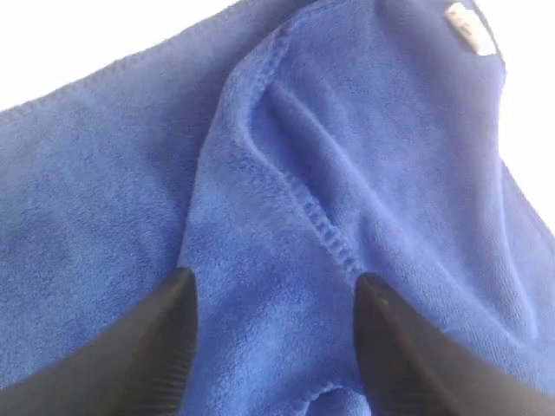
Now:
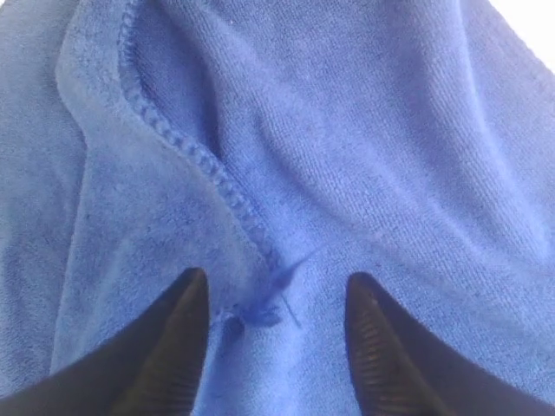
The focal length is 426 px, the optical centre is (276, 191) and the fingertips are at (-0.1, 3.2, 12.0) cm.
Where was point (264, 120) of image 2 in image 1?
[371, 221]
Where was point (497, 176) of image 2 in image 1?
[513, 281]
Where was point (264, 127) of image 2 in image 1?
[370, 227]
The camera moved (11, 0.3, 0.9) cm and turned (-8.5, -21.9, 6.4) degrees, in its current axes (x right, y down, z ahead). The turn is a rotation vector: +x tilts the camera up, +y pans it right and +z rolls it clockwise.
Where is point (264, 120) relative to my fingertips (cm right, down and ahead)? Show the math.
In image 1: (371, 221)
Lens distortion: small
With the camera's turn undone = (371, 221) rotated by (8.5, 21.9, -6.4) degrees = (569, 133)
Parallax in x = 569 - 264 = 305 px
Pixels from centre = 569 - 276 = 293 px
Depth = (focal length · move right - pixels from centre · move ahead) / parallax = (426 · 11 - 293 · 0.9) / 305 = (4686 - 263.7) / 305 = 4422.3 / 305 = 14.5 cm
Right of the camera = (x - centre x) · depth / focal length = (264 - 276) · 14.5 / 426 = -0.4 cm
Down from the camera = (y - centre y) · depth / focal length = (120 - 191) · 14.5 / 426 = -2.4 cm
From the fingertips = (right, down, depth) - fingertips = (-0.4, -2.4, 14.5) - (-0.1, 3.2, 12.0) = (-0.3, -5.6, 2.5) cm
Between the fingers? no
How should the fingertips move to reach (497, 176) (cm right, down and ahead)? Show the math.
In image 1: (513, 281)
Lens distortion: small
With the camera's turn undone = (513, 281) rotated by (8.5, 21.9, -6.4) degrees = (802, 190)
Parallax in x = 802 - 497 = 305 px
Pixels from centre = 802 - 276 = 526 px
Depth = (focal length · move right - pixels from centre · move ahead) / parallax = (426 · 11 - 526 · 0.9) / 305 = (4686 - 473.4) / 305 = 4212.6 / 305 = 13.8 cm
Right of the camera = (x - centre x) · depth / focal length = (497 - 276) · 13.8 / 426 = 7.2 cm
Down from the camera = (y - centre y) · depth / focal length = (176 - 191) · 13.8 / 426 = -0.5 cm
From the fingertips = (right, down, depth) - fingertips = (7.2, -0.5, 13.8) - (-0.1, 3.2, 12.0) = (7.3, -3.7, 1.8) cm
Between the fingers? no
